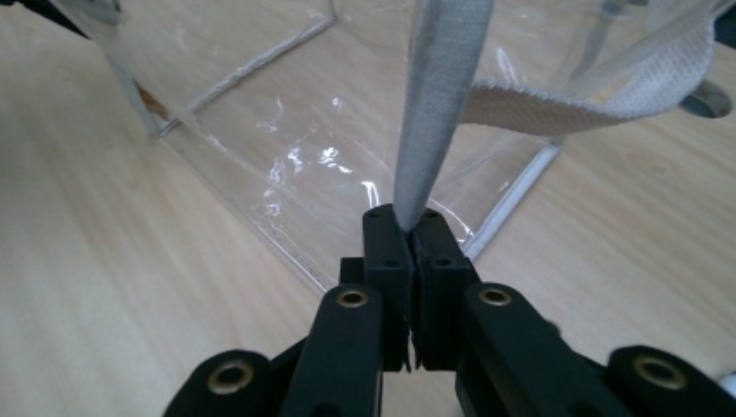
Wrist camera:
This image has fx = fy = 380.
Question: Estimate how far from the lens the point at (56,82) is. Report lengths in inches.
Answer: 12.8 inches

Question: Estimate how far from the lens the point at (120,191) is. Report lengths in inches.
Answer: 10.4 inches

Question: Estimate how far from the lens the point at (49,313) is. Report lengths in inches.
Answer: 8.7 inches

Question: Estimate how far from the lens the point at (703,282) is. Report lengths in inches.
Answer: 9.1 inches

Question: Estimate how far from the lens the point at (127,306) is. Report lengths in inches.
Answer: 8.7 inches

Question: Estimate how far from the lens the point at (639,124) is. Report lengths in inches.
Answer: 11.8 inches

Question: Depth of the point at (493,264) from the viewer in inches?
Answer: 9.3 inches

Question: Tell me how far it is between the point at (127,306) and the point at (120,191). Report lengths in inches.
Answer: 3.5 inches

